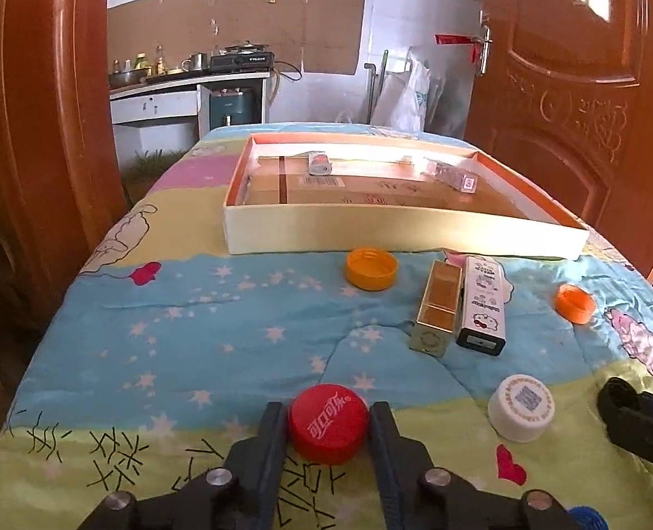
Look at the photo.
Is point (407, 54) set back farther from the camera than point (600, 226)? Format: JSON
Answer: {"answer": true}
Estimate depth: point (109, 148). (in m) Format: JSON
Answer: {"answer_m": 0.241}
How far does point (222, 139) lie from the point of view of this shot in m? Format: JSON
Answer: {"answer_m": 0.520}
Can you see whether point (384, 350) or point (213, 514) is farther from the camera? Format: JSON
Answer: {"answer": "point (384, 350)"}
